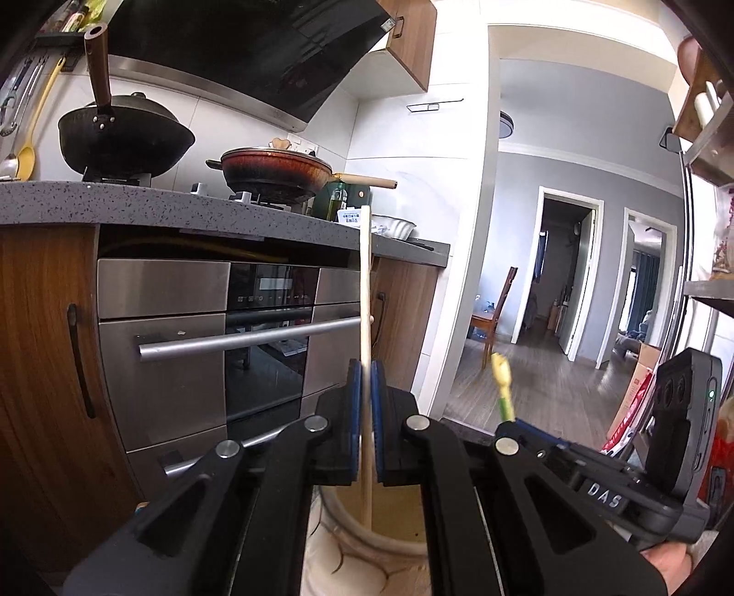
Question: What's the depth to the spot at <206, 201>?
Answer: 29.6 centimetres from the camera.

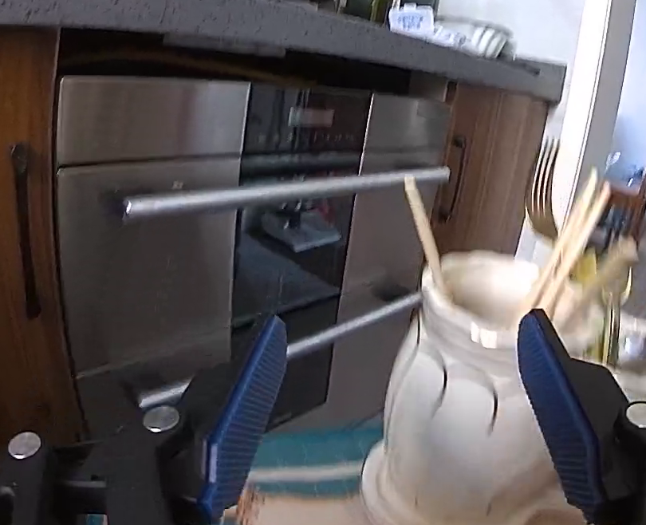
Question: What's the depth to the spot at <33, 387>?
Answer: 41.9 centimetres from the camera.

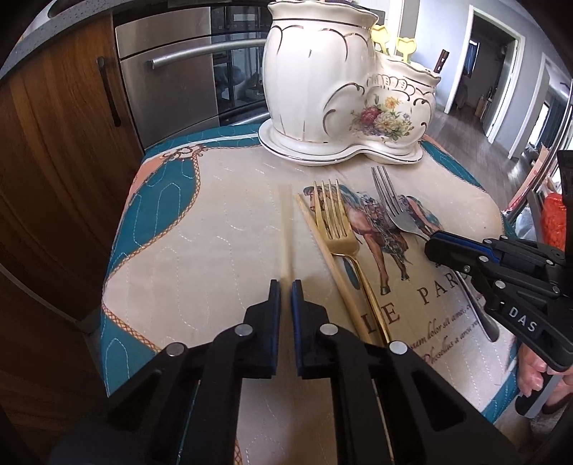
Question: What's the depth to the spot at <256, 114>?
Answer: 53.4 centimetres from the camera.

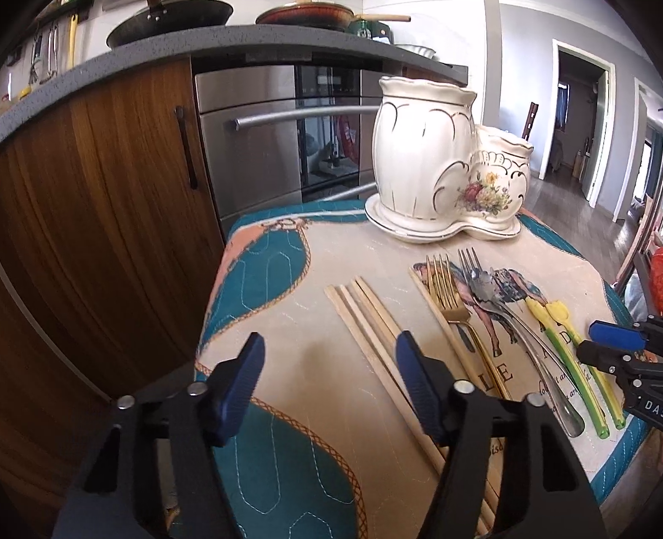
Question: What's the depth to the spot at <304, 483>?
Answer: 9.1 centimetres from the camera.

